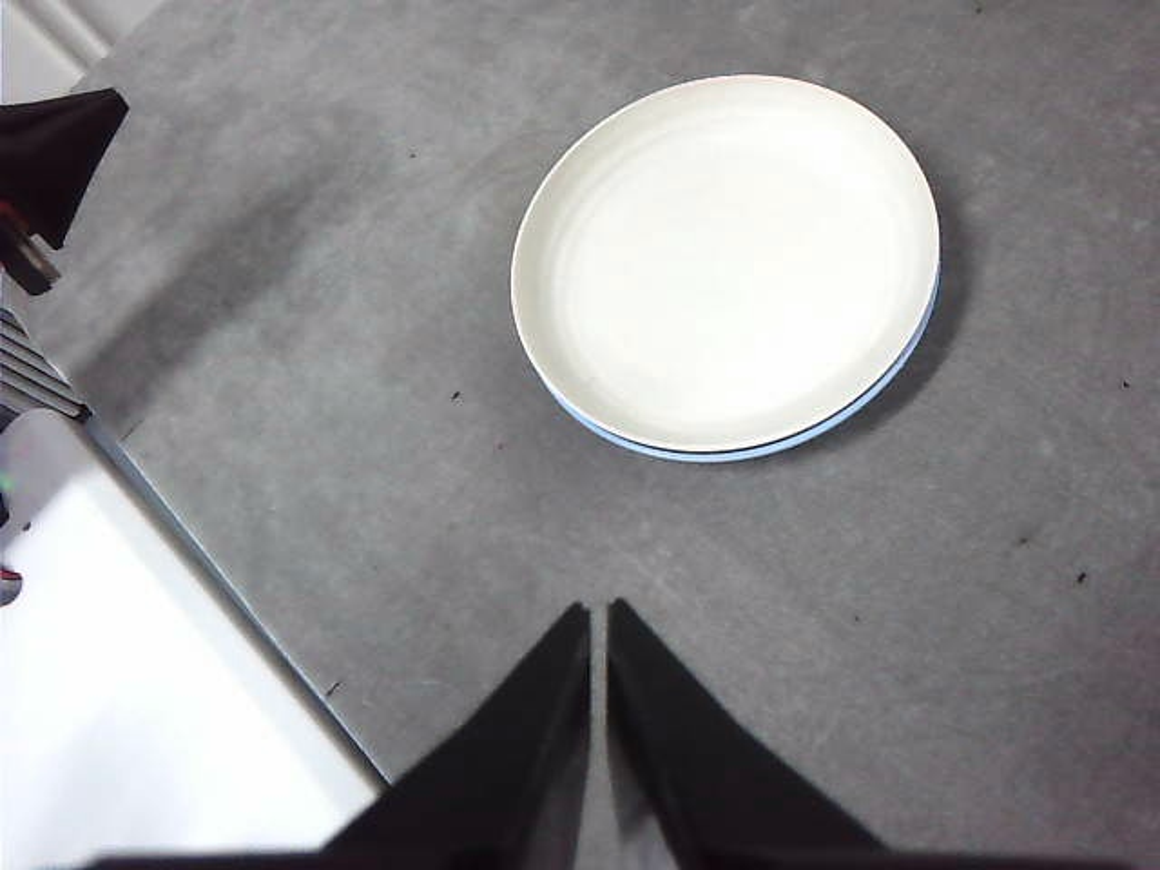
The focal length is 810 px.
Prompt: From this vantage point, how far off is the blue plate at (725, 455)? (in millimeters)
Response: 366 mm.

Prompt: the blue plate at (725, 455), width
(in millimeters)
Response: 206 mm.

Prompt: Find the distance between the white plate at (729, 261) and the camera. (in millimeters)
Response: 416 mm.

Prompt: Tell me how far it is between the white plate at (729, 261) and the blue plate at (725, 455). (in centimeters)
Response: 11.0 cm.

